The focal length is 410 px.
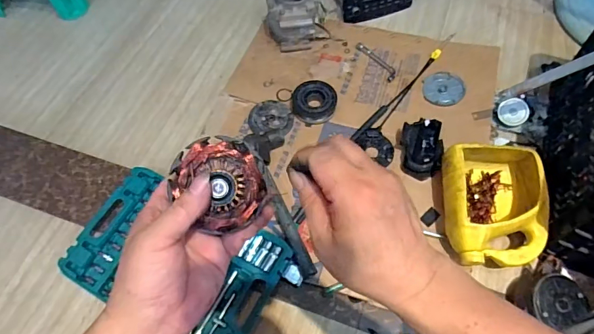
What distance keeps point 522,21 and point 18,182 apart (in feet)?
4.438

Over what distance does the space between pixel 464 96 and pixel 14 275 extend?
1047 millimetres

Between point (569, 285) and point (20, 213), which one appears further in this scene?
point (20, 213)

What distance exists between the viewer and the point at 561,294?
0.689 meters

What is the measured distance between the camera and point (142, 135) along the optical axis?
3.262 feet

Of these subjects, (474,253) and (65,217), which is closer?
(474,253)

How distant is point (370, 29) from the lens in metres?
1.103

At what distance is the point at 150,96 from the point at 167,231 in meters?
0.853

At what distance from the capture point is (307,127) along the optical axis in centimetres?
96.4

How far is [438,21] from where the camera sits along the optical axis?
113.4 centimetres

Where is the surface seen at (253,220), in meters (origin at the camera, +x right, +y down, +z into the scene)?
(-0.035, 0.044, 0.344)

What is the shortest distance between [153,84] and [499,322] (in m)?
1.012

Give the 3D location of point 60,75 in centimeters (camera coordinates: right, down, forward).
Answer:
(-64.0, -24.9, 113.4)

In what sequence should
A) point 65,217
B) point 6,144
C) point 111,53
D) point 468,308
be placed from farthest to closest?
1. point 111,53
2. point 6,144
3. point 65,217
4. point 468,308

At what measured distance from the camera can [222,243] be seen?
13.69 inches

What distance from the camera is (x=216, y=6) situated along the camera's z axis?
3.983 ft

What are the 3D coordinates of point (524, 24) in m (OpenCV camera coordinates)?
(0.633, -0.397, 1.101)

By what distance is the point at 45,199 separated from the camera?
3.064ft

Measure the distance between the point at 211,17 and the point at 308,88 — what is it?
0.437 metres

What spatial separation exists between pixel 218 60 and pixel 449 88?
60.7 cm

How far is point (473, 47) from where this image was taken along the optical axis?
1.032 metres

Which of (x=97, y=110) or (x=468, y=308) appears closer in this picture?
(x=468, y=308)

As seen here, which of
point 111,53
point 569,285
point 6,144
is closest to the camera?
point 569,285
